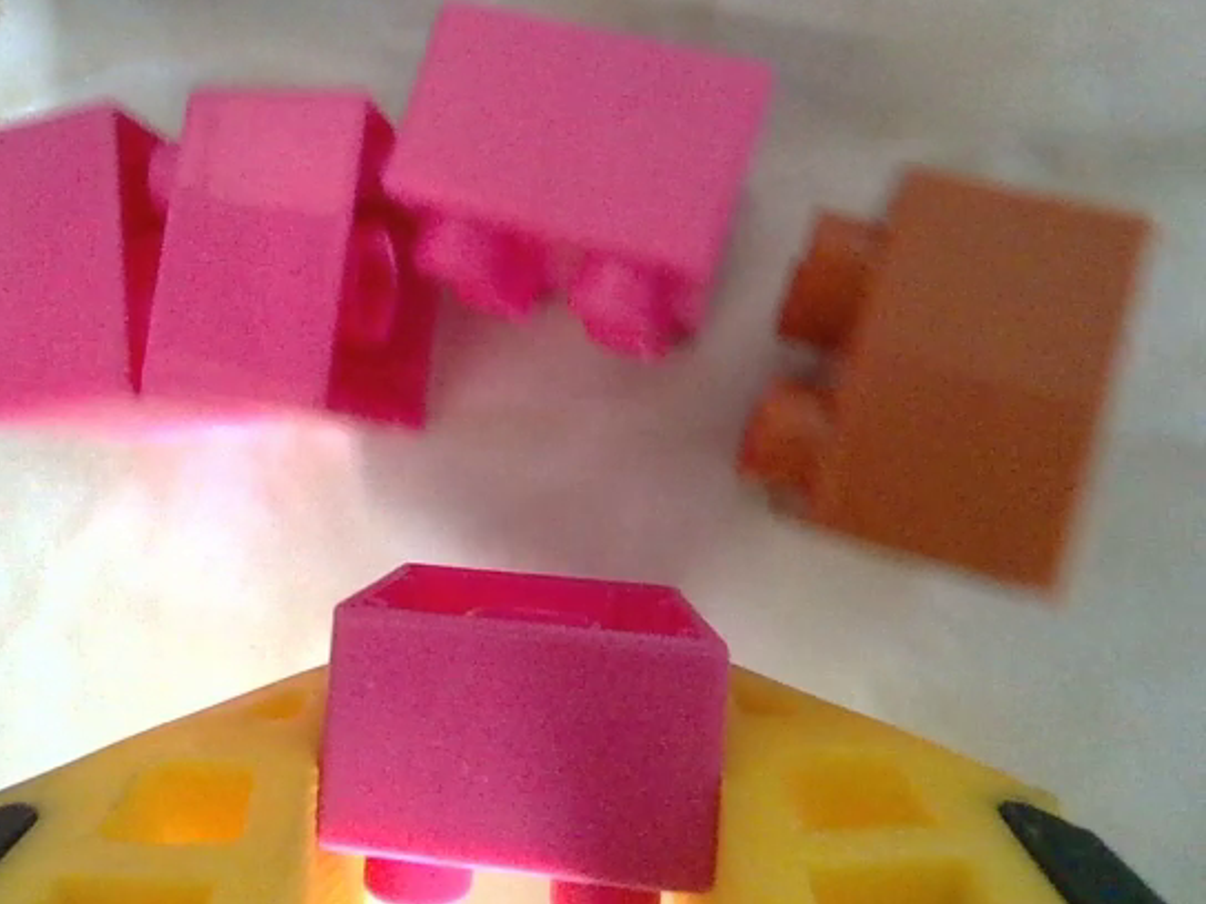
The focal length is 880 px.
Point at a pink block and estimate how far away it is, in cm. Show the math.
Location: (524, 721)
Edge pixels: (328, 709), (721, 743)
Size in the image = sqrt((721 - 328)**2 + (743 - 709)**2) = 394 px
Physical size ~ 2.8 cm
Depth = focal length * physical size / size in the image = 880 * 2.8 / 394 = 6.3 cm
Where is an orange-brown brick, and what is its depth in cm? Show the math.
Location: (967, 315)
Edge pixels: (890, 546), (994, 184)
Size in the image = sqrt((994 - 890)**2 + (546 - 184)**2) = 377 px
Physical size ~ 3.0 cm
Depth = focal length * physical size / size in the image = 880 * 3.0 / 377 = 7.0 cm
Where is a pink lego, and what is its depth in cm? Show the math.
Location: (573, 160)
Edge pixels: (403, 119), (730, 218)
Size in the image = sqrt((730 - 403)**2 + (218 - 119)**2) = 342 px
Physical size ~ 3.1 cm
Depth = focal length * physical size / size in the image = 880 * 3.1 / 342 = 8.0 cm
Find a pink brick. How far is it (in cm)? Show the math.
Location: (49, 222)
Edge pixels: (48, 119), (56, 423)
Size in the image = sqrt((56 - 48)**2 + (423 - 119)**2) = 304 px
Physical size ~ 3.2 cm
Depth = focal length * physical size / size in the image = 880 * 3.2 / 304 = 9.3 cm
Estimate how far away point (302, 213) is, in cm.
8.2
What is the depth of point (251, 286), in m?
0.082
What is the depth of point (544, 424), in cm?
10.7
